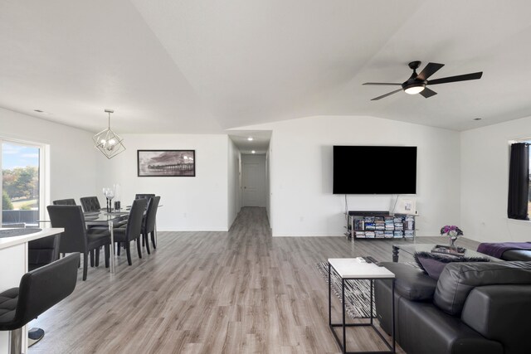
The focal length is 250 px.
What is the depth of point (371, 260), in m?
2.125
